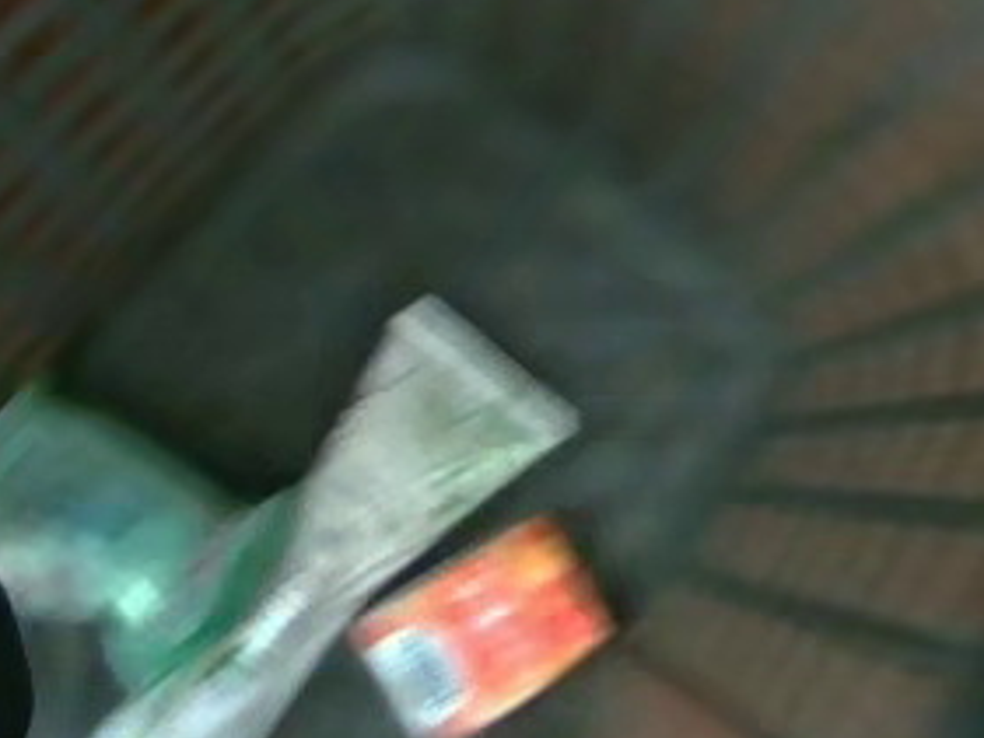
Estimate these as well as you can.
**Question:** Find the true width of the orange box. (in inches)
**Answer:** 2.2 in

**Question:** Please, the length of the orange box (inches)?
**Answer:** 3.1 in

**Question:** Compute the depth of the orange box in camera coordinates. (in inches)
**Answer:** 15.9 in

